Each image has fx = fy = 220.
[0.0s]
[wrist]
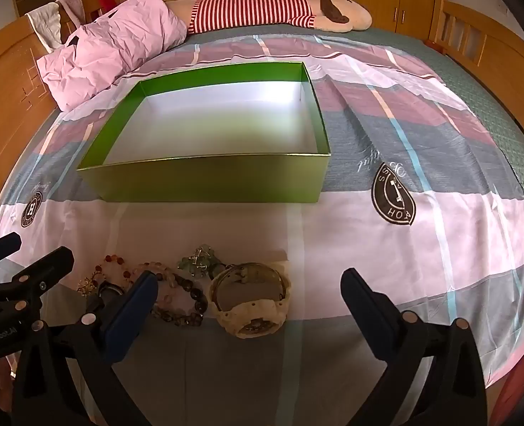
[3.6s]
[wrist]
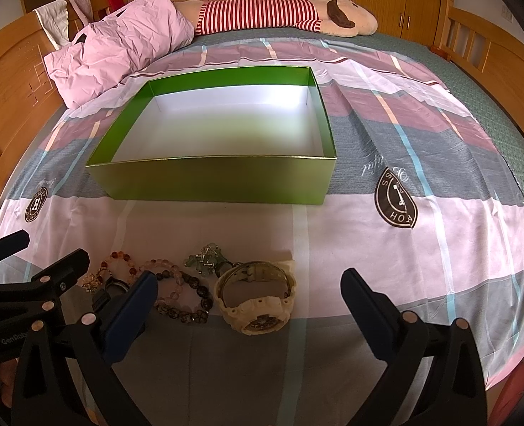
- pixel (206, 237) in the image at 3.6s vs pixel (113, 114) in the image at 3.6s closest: pixel (206, 237) in the image at 3.6s
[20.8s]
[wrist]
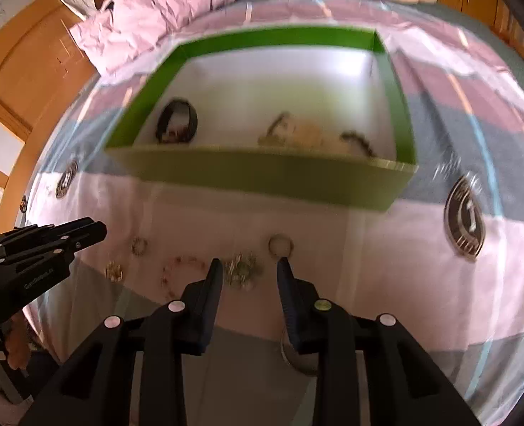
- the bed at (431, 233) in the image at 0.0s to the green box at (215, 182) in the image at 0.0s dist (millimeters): 248
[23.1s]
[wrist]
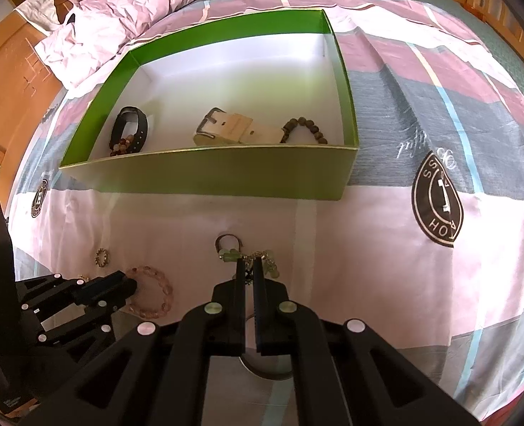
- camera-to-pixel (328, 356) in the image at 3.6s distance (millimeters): 154
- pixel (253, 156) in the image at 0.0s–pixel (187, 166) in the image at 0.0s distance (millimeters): 59
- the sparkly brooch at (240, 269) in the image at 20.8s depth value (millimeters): 170
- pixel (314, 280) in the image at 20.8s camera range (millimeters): 162
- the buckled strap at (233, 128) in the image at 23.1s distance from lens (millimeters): 131
